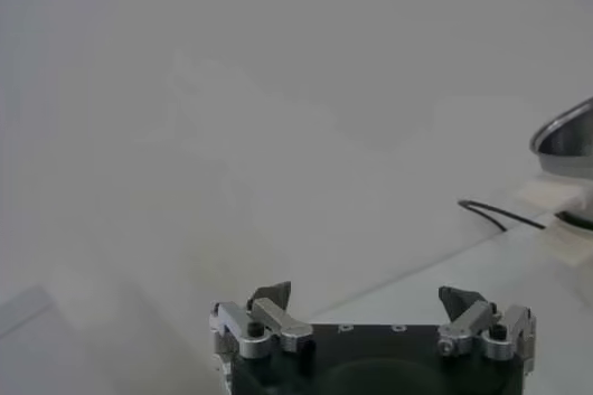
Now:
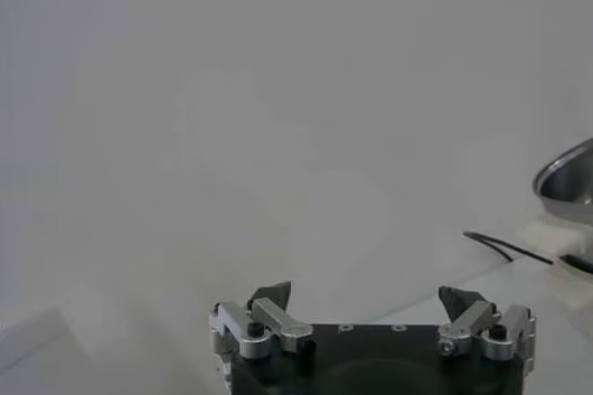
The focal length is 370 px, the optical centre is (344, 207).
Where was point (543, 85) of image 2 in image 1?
[539, 49]
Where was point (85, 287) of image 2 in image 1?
[73, 261]
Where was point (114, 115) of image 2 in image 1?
[95, 82]
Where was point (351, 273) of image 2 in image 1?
[345, 244]
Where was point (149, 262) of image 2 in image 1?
[138, 235]
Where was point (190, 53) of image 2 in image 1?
[173, 15]
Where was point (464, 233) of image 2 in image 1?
[459, 202]
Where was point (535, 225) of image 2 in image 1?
[532, 184]
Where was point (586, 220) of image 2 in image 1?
[586, 175]
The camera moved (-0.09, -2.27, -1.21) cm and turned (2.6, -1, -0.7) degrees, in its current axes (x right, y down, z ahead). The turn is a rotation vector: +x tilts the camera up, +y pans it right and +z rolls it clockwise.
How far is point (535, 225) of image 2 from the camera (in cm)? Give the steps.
Match in image 1: (532, 184)
Lens distortion: small
With the camera's turn undone = (532, 184) rotated by (-2.6, 1, 0.7) degrees = (540, 203)
Parallax in y = 203 - 225 = -22 px
Pixels from centre = 203 - 207 = -4 px
Depth = (focal length × move down - pixels from centre × move ahead) / parallax = (370 × (-2.27) - (-4) × (-1.21)) / (-22) = (-839.9 - 4.84) / (-22) = -844.74 / (-22) = 38.4 cm
